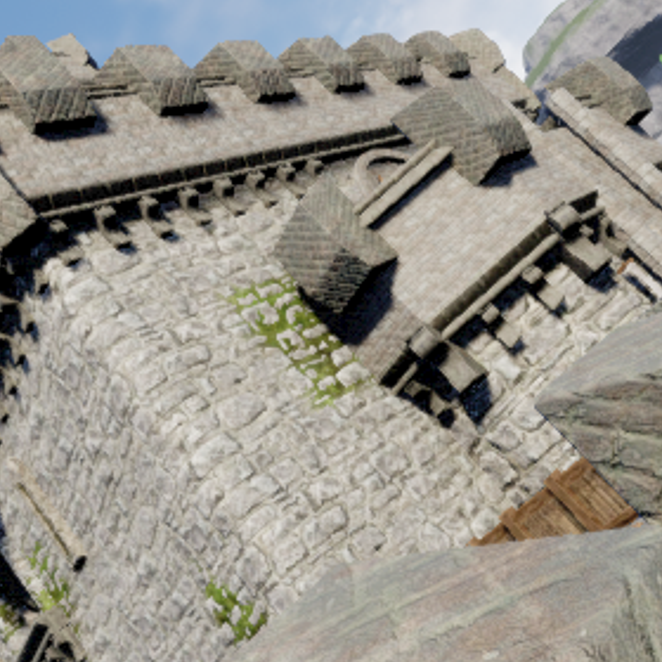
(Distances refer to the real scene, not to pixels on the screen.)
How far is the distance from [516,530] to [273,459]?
4088 millimetres

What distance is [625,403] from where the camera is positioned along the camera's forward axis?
3.76m

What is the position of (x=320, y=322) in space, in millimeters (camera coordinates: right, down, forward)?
(-219, -170, 14961)

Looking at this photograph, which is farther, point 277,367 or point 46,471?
point 46,471

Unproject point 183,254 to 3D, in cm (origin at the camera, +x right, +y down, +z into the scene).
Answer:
(-284, -148, 1449)

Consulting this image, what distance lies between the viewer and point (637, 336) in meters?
4.44

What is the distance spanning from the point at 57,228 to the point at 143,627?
25.7 feet

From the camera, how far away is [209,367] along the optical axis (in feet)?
42.5

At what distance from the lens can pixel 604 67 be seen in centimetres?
1884

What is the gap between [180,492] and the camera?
12.4 m

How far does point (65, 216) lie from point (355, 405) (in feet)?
20.4

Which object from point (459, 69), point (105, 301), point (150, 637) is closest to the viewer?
point (105, 301)

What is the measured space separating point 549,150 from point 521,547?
14422mm

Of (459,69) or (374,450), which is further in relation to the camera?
(459,69)

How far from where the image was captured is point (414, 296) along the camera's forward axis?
45.1 ft

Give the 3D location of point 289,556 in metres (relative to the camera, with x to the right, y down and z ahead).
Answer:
(-0.63, 3.41, 11.45)

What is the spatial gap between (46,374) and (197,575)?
184 inches

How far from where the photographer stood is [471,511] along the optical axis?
13.5m

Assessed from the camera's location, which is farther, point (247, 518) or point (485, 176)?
point (485, 176)

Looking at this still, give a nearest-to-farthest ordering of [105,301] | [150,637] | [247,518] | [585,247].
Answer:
1. [247,518]
2. [105,301]
3. [585,247]
4. [150,637]

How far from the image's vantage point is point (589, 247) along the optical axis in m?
13.8

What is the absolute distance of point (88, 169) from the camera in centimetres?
1429

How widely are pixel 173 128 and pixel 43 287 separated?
201 inches
